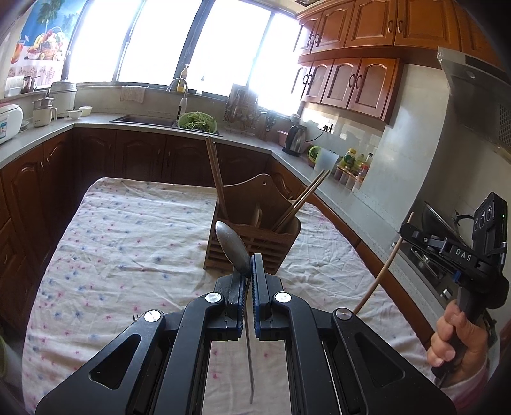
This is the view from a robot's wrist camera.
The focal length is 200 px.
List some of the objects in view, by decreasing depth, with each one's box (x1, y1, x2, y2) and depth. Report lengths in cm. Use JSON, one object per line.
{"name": "electric kettle", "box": [282, 124, 306, 157], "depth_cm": 137.6}
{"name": "dish soap bottle", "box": [177, 64, 189, 93], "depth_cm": 136.7}
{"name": "green vegetable basket", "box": [178, 112, 218, 134], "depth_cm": 134.6}
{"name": "seasoning bottle", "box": [339, 148, 356, 170], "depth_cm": 122.1}
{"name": "seasoning bottle", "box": [351, 153, 365, 176], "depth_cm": 119.1}
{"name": "seasoning bottle", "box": [358, 153, 373, 181], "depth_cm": 106.9}
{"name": "wooden utensil holder", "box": [204, 200, 301, 275], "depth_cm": 33.4}

